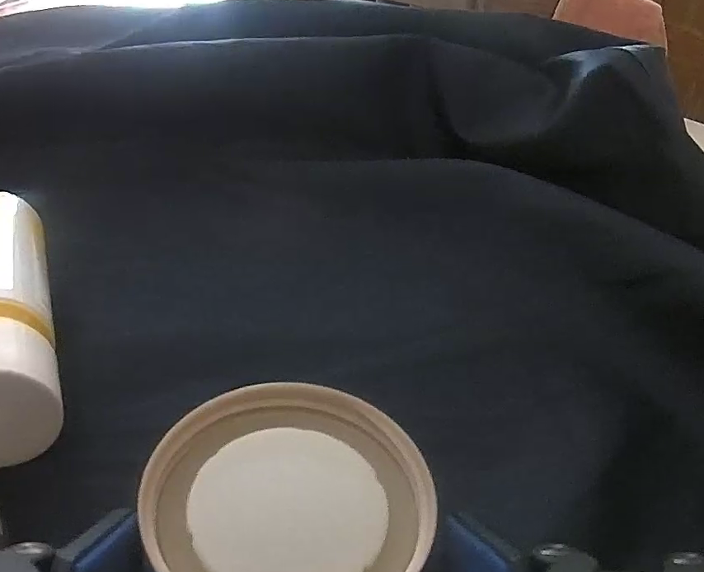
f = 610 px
Does point <672, 246> appear deeper in the image than point <132, 171>?
=> no
Please give distance of point <395, 444> from point <667, 177>. In millimeters, please.
=> 187mm
How far into the scene is point <654, 330>, counting from the camera, in millimeters?
=> Close to 214mm.
Find the depth of point <564, 272>. In millimeters, please.
=> Roughly 238mm.
Checking: how far is point <395, 444> from my camera right now, in millimeters?
=> Its depth is about 142mm.
Which is nearer to us in this shot, point <516, 38> or point <667, 177>?
=> Point <667, 177>, by the look of it.
